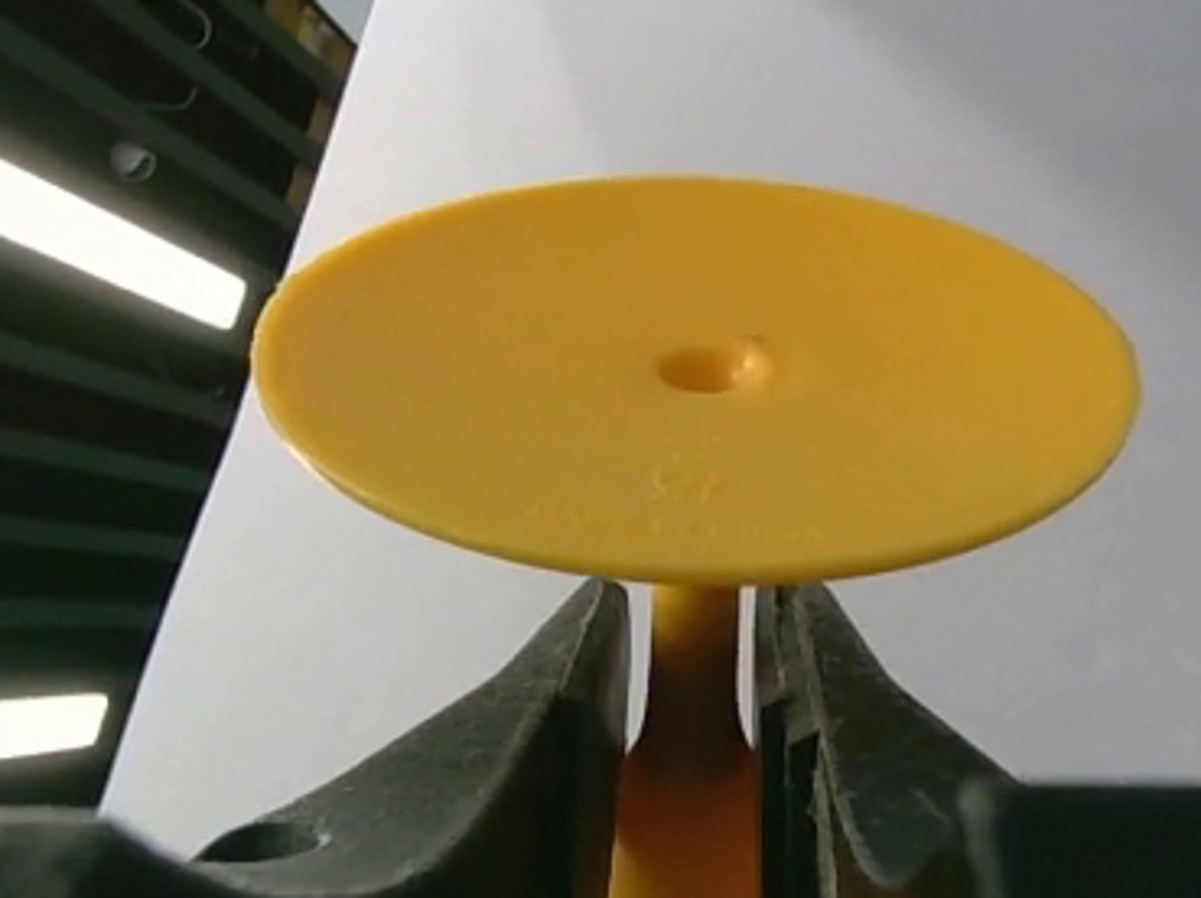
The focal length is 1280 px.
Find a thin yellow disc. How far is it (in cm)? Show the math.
Position in the image: (707, 382)
Edge pixels: (254, 358), (1135, 404)
Size in the image = sqrt((1135 - 254)^2 + (404 - 358)^2) = 882 px
Physical size ≈ 7.5 cm
Depth = focal length * physical size / size in the image = 1280 * 7.5 / 882 = 10.9 cm
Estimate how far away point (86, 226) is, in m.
2.209
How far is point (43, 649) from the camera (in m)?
2.422
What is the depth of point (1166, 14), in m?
0.713
